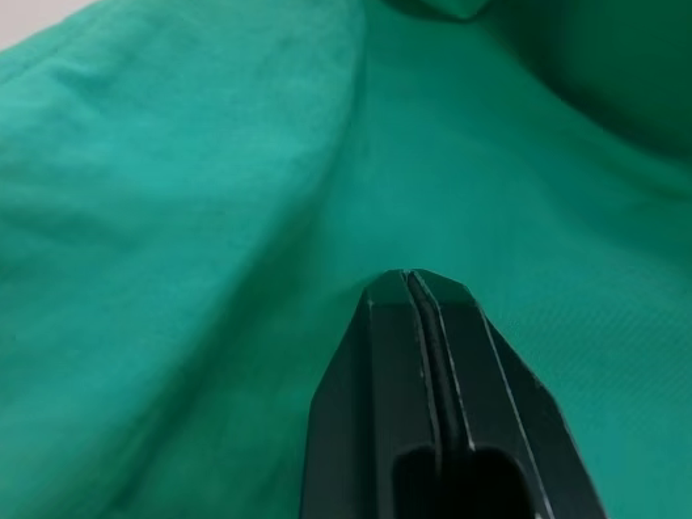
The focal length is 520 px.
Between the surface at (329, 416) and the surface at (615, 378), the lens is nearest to the surface at (329, 416).
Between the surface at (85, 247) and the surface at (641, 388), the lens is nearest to the surface at (85, 247).
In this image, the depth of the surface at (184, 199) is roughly seventy-three millimetres.
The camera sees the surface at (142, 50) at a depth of eighty millimetres.
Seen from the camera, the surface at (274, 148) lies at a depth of eighty-five millimetres.
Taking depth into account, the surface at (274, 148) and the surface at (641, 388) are seventy-seven millimetres apart.
